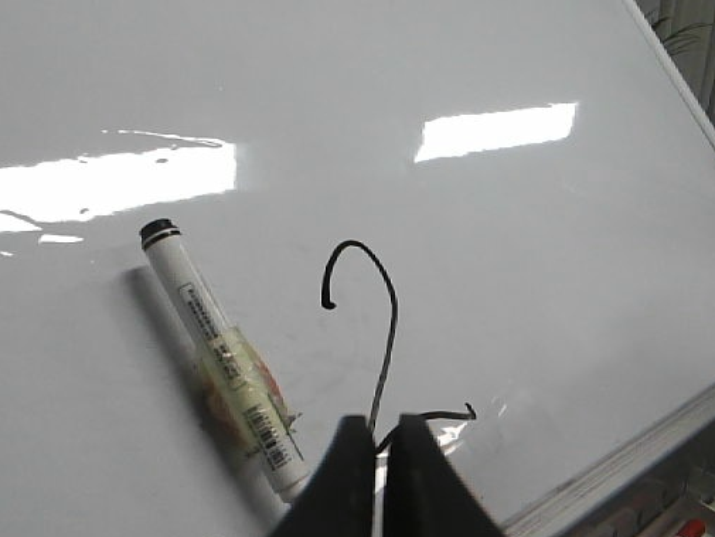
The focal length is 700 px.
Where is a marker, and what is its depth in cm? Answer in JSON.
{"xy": [244, 383], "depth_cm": 25.9}
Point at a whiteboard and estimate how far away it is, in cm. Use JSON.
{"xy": [473, 116], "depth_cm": 44.7}
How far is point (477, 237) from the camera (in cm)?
39.9
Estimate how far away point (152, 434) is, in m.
0.255
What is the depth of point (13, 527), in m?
0.221
